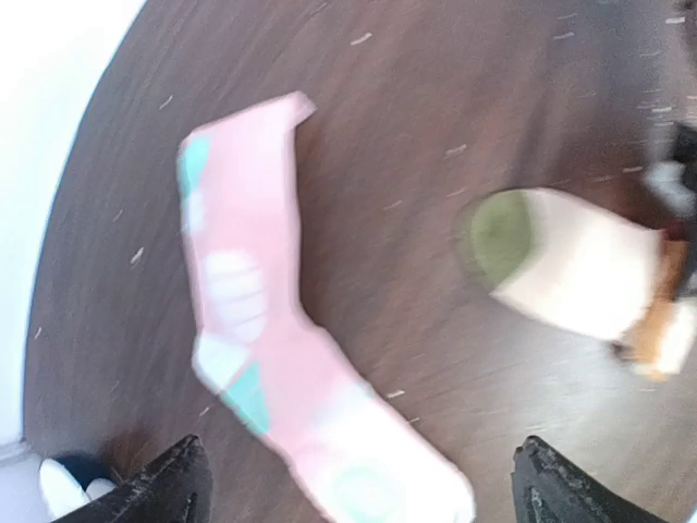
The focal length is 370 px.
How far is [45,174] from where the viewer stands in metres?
0.308

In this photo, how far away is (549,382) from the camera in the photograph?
0.205 m

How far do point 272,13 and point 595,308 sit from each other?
334mm

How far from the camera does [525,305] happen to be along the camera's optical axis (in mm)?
210

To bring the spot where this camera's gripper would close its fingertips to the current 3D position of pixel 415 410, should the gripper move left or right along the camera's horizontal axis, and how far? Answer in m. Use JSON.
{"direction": "right", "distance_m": 0.036}

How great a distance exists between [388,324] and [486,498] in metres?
0.143

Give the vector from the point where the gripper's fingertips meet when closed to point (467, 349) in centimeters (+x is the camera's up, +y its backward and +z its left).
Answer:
(0.6, -12.4, -6.7)

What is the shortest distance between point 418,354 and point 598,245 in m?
0.136

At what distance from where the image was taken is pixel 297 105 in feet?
0.803

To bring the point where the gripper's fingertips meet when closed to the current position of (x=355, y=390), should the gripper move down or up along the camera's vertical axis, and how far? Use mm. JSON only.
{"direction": "down", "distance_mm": 22}

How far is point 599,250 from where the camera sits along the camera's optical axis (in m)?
0.198

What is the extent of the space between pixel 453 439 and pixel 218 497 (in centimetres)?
20.3

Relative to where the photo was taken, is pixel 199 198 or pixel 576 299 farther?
pixel 199 198

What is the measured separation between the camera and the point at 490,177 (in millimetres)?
215

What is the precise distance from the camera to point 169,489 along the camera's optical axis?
71mm

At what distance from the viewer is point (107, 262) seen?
28.7 cm

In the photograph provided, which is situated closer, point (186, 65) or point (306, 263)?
point (306, 263)

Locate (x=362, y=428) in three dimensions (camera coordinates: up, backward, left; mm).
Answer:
(-101, -224, -3)

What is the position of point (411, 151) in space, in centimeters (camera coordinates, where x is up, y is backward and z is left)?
(7.8, -22.7, -3.4)

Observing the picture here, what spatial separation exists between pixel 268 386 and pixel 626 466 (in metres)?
0.264

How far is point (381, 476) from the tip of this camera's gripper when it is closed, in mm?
150

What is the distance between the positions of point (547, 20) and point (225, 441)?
0.406m

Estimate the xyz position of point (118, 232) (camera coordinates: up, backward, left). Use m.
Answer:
(0.036, -0.284, 0.218)

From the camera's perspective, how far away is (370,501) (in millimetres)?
217
